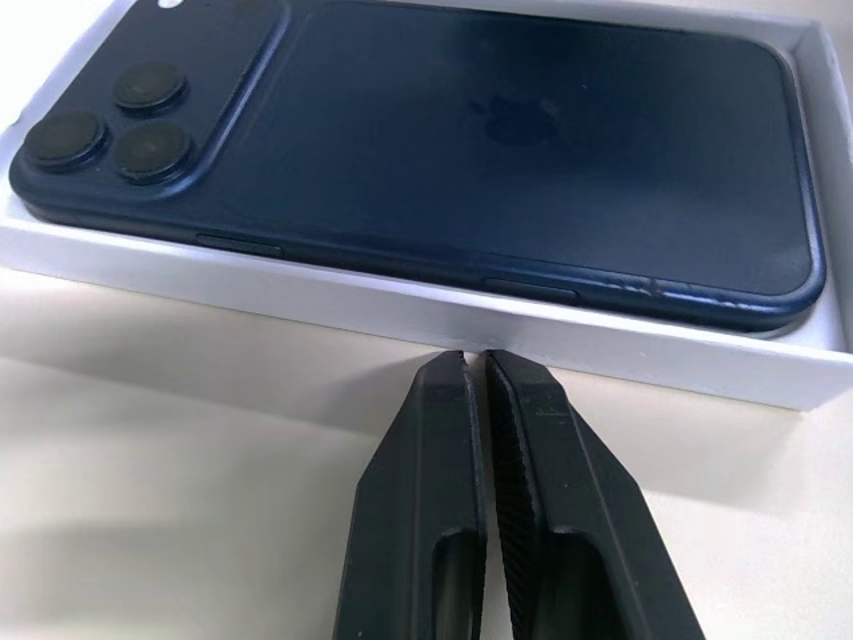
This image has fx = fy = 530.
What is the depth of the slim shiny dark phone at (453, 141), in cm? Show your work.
Real size ≈ 14.9 cm
Edge pixels: (71, 84), (813, 195)
Apparent size = √((813 - 71)² + (195 - 84)²) = 750 px
Depth = focal length · real size / apparent size = 530 · 14.9 / 750 = 10.5 cm
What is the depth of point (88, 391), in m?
0.11
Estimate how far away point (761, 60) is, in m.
0.12
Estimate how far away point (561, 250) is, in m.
0.09
